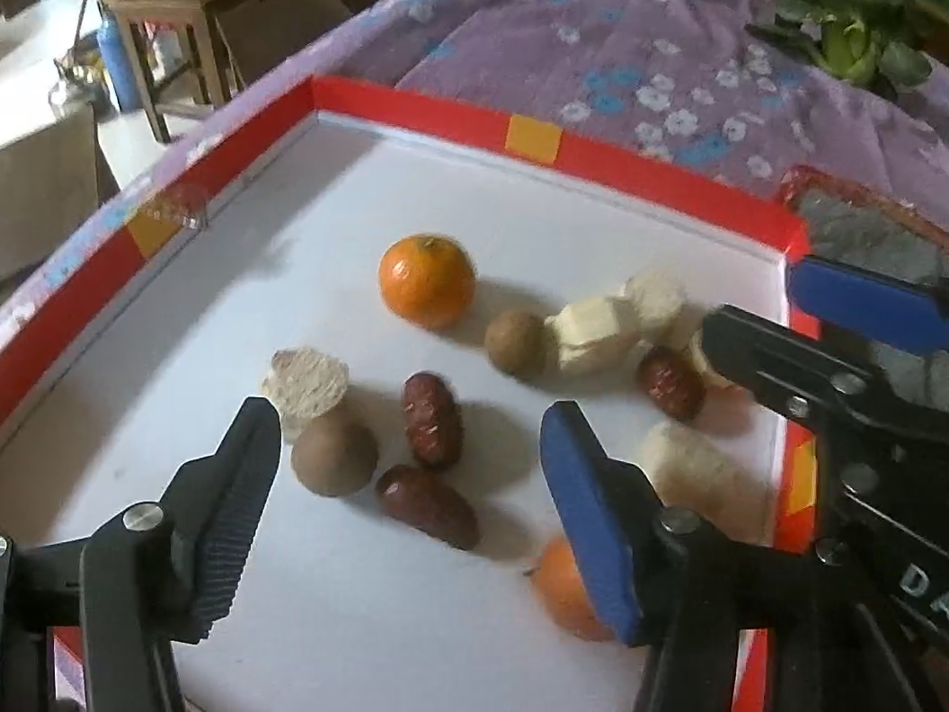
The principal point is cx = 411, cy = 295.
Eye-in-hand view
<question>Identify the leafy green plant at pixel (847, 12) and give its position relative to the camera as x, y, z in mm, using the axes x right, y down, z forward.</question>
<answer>(367, -225, 313)</answer>
